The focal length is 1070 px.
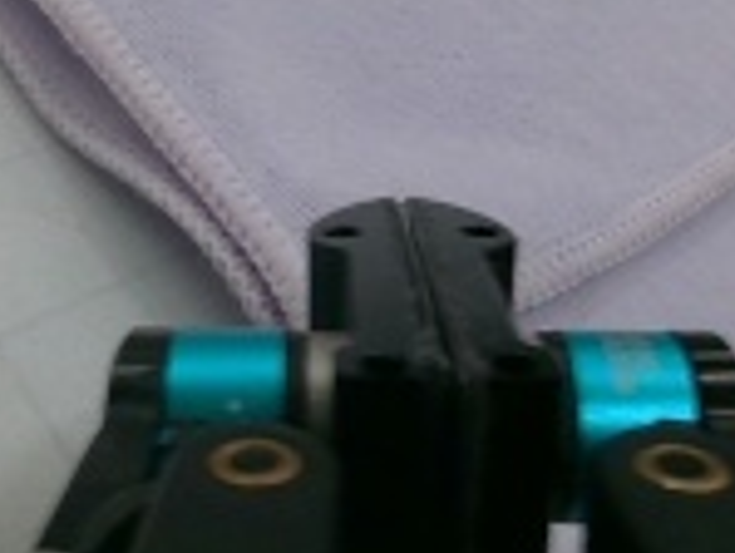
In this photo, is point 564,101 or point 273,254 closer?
point 273,254

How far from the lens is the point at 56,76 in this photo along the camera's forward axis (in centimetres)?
15.5

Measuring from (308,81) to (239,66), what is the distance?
1.2cm

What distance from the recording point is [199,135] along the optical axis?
0.483ft

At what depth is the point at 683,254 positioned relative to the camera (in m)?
0.183

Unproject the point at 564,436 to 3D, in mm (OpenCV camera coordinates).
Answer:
(15, 12, 83)

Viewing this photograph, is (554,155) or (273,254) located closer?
(273,254)

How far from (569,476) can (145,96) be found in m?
0.089

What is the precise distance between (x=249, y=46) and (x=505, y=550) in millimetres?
113

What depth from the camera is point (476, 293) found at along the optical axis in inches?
3.63

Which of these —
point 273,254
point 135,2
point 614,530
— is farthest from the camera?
point 135,2

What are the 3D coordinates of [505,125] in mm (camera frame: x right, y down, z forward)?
(23, -26, 184)

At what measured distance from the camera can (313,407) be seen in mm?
83

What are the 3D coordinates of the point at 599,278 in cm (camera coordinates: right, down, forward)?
(3.6, 0.0, 17.2)

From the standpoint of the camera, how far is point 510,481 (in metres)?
0.081

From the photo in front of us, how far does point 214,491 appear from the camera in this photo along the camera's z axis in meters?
0.068

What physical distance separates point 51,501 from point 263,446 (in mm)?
55

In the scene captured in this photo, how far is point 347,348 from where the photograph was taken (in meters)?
0.084

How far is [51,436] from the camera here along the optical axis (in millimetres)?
123

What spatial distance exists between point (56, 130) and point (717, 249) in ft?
0.368

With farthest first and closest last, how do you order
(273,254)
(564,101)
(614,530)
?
(564,101)
(273,254)
(614,530)
